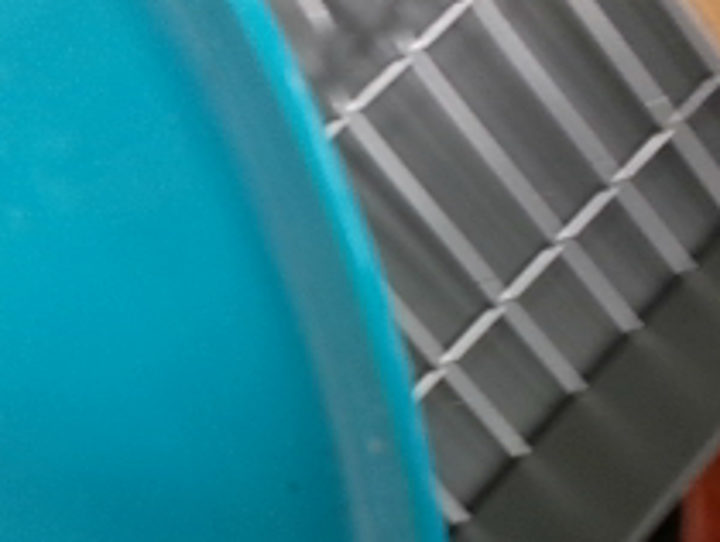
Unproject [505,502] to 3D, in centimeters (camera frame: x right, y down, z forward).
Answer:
(4.6, 7.4, 33.1)

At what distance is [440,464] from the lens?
358 millimetres

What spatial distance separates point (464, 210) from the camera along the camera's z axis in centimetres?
36.8

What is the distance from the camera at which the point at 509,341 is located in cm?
36.7

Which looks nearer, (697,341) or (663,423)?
(663,423)

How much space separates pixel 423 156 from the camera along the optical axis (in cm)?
36.5

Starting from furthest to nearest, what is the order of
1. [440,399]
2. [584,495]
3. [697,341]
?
[440,399] → [697,341] → [584,495]

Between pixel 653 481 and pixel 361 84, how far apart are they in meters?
0.167

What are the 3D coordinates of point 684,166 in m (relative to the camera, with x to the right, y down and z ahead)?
(0.119, -0.038, 0.391)

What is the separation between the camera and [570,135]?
37.8 centimetres

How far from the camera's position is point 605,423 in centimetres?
32.5

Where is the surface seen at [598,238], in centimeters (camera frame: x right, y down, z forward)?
(8.6, -1.2, 38.1)

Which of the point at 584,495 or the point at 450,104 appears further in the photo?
the point at 450,104

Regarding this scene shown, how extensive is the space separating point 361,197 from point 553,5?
0.318ft

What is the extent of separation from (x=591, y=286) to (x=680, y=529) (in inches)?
3.73

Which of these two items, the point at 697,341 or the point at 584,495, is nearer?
the point at 584,495

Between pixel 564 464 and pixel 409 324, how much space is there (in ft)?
0.236

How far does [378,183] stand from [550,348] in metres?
0.084

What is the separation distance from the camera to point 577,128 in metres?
0.379

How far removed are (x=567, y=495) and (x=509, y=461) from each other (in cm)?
6.2

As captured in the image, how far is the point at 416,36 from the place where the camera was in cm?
35.8

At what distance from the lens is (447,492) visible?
0.357m

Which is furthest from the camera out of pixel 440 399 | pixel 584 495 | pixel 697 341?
pixel 440 399
